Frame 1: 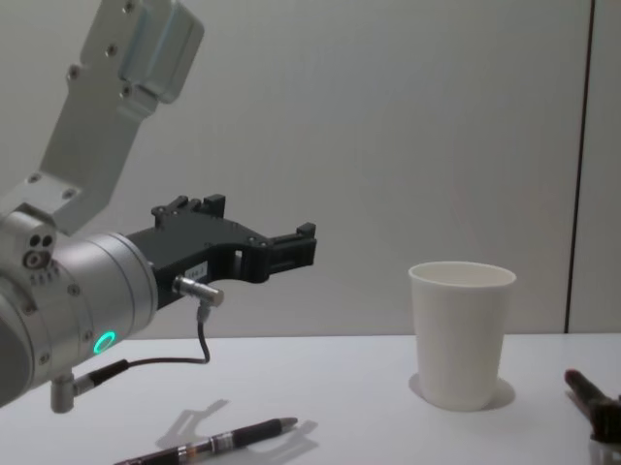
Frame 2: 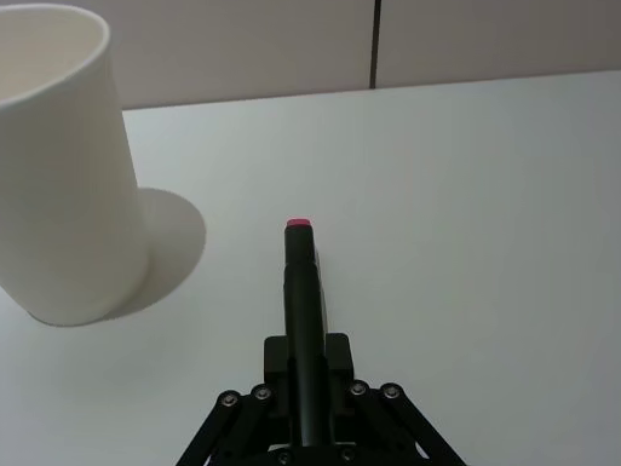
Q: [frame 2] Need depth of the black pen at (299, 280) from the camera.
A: Approximately 18.0 cm.
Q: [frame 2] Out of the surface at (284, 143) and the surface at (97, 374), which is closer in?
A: The nearer one is the surface at (97, 374).
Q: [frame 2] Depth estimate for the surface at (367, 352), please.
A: 20.2 cm from the camera.
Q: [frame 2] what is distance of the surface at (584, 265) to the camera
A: About 23.2 cm.
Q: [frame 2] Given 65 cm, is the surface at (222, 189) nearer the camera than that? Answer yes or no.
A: yes
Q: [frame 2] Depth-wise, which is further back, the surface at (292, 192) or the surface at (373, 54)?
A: I'd go with the surface at (373, 54).
